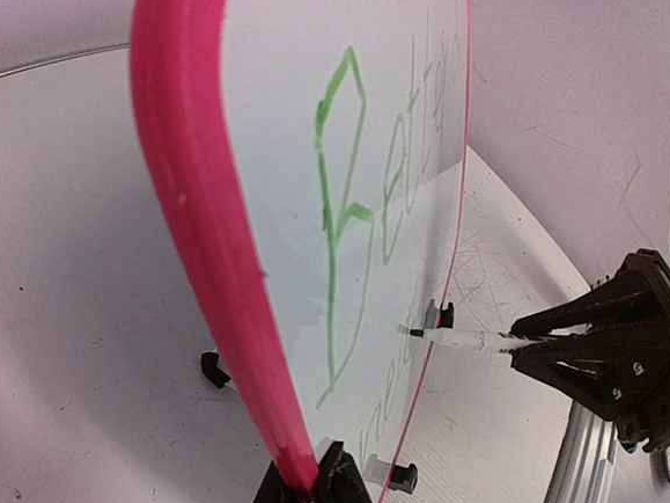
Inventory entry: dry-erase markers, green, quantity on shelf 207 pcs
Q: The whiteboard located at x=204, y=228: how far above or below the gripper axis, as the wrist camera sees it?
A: Up 7.3 cm
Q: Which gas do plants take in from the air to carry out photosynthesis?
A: Carbon dioxide
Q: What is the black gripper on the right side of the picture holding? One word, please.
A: Marker
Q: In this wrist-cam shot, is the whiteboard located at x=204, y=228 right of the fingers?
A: No
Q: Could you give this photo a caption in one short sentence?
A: A robot gripper holds a pen up to a pink-edged board with green writing on it.
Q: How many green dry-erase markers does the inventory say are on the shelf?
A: 207 pcs
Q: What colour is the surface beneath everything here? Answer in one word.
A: White
